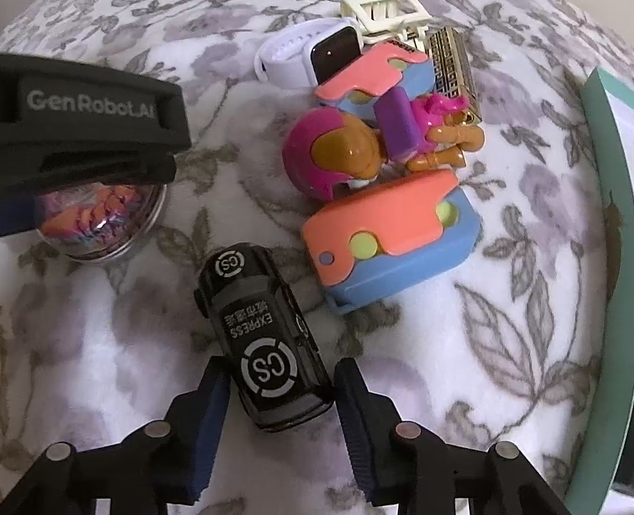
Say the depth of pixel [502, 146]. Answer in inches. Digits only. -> 6.3
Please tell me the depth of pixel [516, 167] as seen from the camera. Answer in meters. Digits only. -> 0.156
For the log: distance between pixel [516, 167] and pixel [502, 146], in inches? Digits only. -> 0.6
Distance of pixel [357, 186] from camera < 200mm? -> Yes.
